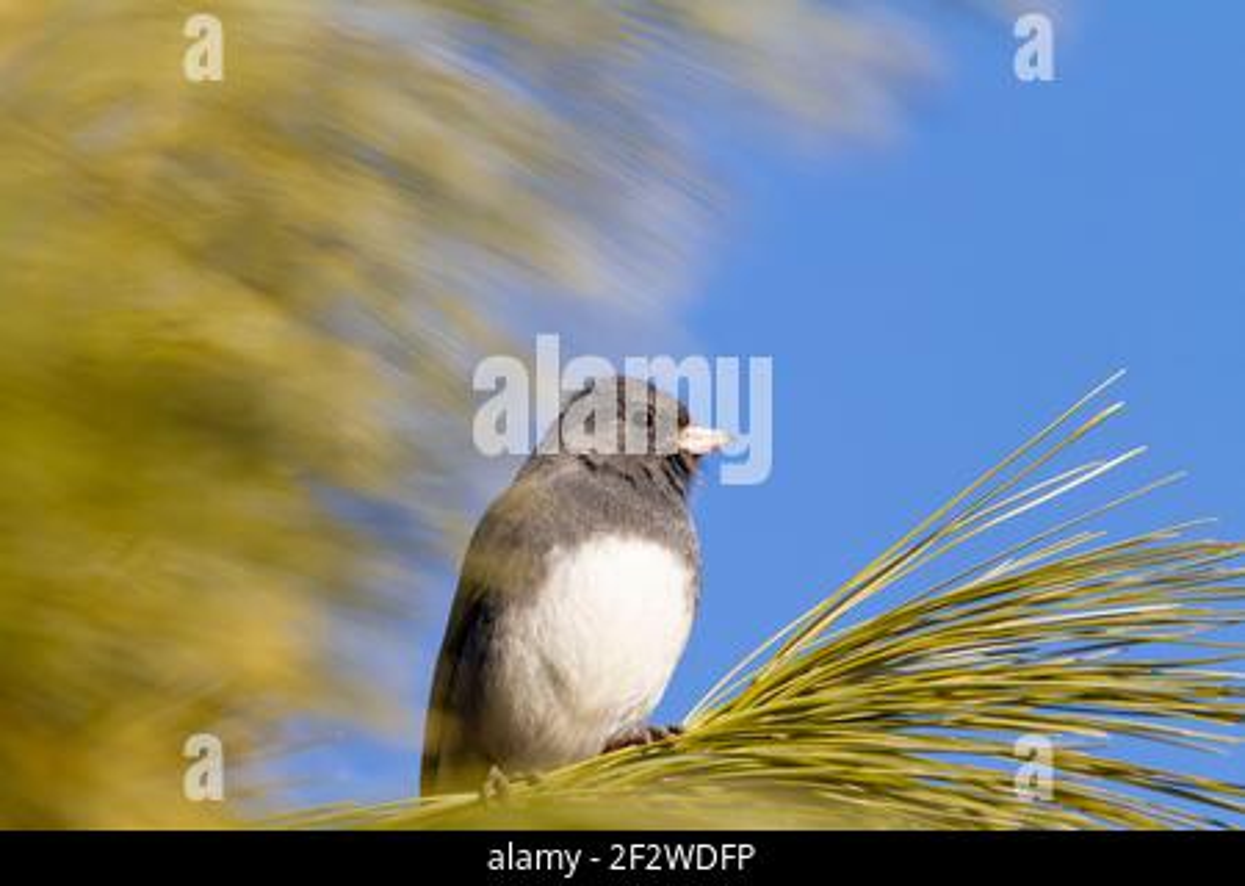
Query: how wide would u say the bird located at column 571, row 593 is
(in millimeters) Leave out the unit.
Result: 49
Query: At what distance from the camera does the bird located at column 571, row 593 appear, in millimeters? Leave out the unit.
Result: 612
